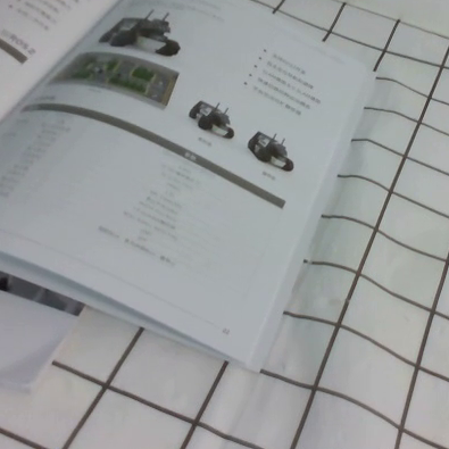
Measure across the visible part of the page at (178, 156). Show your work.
Physical size ~ 19.8 cm
Endpoints: (30, 101), (321, 209)
Apparent size = sqrt((321 - 30)**2 + (209 - 101)**2) = 310 px
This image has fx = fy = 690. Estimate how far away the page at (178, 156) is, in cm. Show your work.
Depth = focal length * physical size / apparent size = 690 * 19.8 / 310 = 44.1 cm
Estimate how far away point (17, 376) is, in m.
0.33
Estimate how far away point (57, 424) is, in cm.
32.2
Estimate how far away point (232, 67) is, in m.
0.48
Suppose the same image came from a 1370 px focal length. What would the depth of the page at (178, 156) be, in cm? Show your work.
Depth = focal length * physical size / apparent size = 1370 * 19.8 / 310 = 87.5 cm
